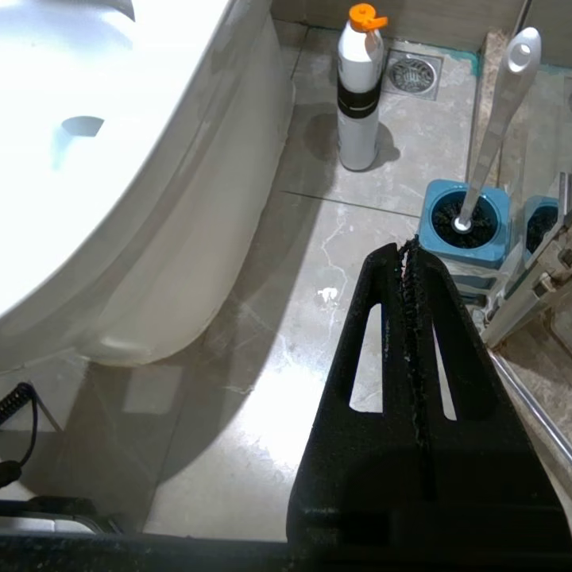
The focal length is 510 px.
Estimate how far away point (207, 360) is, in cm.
71.1
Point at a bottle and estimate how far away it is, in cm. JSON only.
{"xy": [361, 44], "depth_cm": 60.3}
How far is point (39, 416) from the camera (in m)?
0.69
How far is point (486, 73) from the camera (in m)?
0.84
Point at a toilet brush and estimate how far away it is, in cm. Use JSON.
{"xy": [463, 223], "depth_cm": 60.0}
